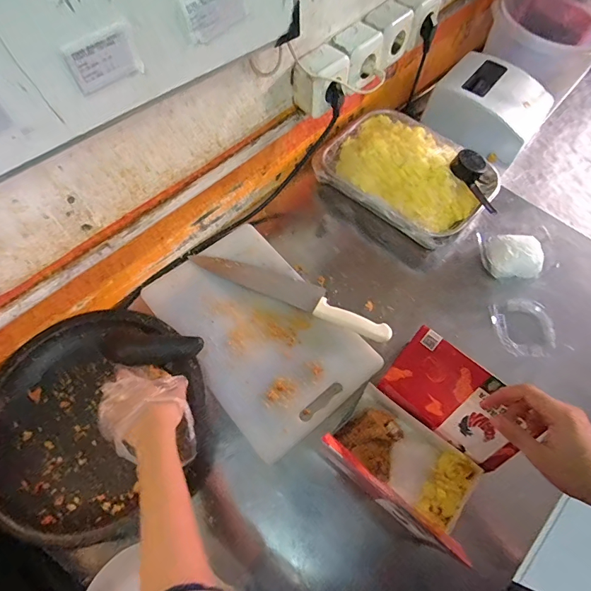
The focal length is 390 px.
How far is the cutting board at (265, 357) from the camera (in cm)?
63.0
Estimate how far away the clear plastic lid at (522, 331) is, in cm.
62.9
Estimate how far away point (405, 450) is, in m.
0.42
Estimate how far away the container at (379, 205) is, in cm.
74.0
